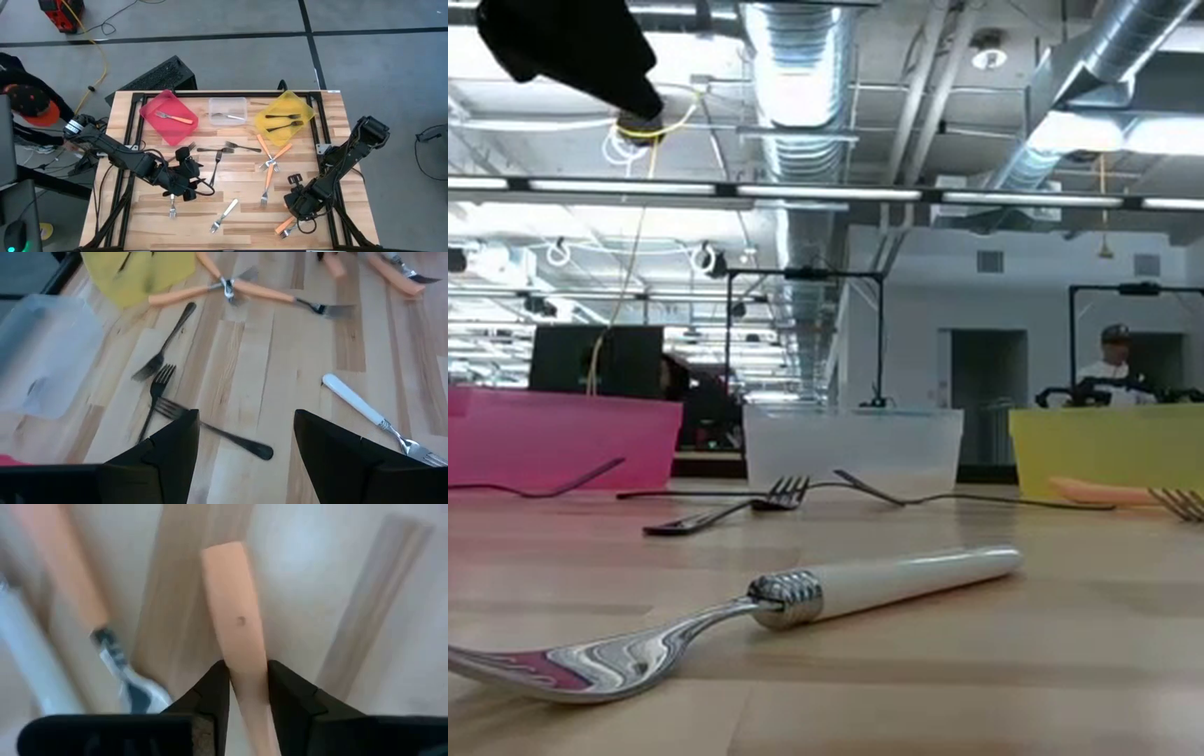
<question>gripper to the white-handled fork at (368, 413): go left or go right?</question>
<answer>Right.</answer>
<question>How far to go forward till I'm level with the white-handled fork at (368, 413)? A rough figure will do.</question>
<answer>About 151 mm.</answer>
